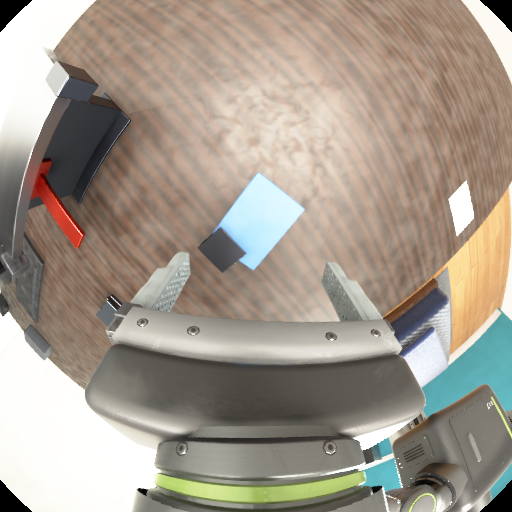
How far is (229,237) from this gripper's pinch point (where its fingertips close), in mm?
158

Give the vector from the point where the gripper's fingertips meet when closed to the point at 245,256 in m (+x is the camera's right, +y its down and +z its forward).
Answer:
(-0.018, -0.009, 0.166)

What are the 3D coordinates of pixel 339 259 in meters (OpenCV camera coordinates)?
(0.145, 0.006, 0.337)

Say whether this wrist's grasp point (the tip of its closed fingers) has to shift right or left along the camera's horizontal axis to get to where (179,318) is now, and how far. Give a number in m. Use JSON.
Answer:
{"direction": "left", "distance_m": 0.030}

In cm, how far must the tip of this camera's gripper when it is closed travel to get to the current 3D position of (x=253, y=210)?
15.7

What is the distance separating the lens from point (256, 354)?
60 millimetres

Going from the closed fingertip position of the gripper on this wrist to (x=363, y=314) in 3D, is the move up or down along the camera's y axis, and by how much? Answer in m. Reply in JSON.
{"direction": "down", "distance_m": 0.023}

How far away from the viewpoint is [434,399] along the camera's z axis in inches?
60.36

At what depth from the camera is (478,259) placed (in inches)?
44.90

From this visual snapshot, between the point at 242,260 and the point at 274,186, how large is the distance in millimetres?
128

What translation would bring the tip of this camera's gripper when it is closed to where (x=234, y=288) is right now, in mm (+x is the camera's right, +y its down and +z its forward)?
(-40, 49, 202)

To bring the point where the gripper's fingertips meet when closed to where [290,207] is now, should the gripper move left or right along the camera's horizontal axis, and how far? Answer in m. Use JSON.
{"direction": "right", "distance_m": 0.051}

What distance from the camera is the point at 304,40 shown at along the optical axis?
0.18 m

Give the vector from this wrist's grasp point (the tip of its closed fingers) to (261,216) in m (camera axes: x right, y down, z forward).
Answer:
(0.007, -0.069, 0.140)

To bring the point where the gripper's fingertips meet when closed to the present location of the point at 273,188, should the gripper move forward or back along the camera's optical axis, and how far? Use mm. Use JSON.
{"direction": "forward", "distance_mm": 124}

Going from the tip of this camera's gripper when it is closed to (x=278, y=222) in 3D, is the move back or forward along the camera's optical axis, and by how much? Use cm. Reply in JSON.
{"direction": "forward", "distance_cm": 14.4}

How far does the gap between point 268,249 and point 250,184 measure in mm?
105

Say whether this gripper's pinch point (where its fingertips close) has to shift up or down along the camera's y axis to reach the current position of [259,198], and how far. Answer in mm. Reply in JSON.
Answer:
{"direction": "up", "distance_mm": 94}

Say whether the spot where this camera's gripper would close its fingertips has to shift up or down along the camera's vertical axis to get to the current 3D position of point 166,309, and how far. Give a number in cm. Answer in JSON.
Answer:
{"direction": "down", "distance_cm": 2.3}

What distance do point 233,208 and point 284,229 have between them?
8.4 cm
